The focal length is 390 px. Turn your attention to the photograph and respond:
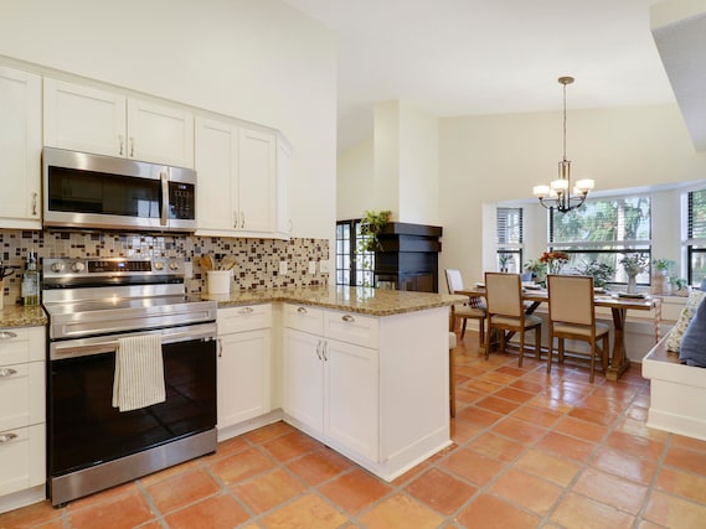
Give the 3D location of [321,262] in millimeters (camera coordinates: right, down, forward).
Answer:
(-287, -24, 3721)

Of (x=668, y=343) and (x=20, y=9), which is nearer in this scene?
(x=20, y=9)

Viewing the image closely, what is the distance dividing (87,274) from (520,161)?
5.25m

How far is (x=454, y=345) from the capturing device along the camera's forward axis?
9.11ft

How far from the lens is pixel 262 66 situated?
333 cm

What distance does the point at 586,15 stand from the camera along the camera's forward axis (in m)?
3.00

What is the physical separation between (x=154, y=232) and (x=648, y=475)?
3.31 metres

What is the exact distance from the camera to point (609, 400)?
10.2ft

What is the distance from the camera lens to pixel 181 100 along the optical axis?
2.89m

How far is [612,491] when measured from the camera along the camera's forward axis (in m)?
1.93

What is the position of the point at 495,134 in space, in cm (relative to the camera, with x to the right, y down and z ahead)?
(211, -192, 574)

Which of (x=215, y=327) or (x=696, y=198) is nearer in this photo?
(x=215, y=327)

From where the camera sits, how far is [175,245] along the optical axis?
2.87 meters

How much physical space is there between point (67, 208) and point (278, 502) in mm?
1912

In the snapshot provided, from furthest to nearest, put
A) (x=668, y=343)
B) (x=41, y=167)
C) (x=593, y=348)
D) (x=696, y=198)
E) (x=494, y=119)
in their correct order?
(x=494, y=119), (x=696, y=198), (x=593, y=348), (x=668, y=343), (x=41, y=167)

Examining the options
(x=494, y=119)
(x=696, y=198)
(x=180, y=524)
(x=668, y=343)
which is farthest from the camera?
(x=494, y=119)

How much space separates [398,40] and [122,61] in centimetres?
254

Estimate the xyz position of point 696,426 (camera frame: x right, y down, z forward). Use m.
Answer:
(2.23, 1.05, 2.46)

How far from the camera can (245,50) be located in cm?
322

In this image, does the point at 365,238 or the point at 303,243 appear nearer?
the point at 303,243

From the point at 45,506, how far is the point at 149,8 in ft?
9.89

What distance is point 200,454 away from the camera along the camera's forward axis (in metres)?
2.37

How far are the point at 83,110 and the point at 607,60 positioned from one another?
4.29m
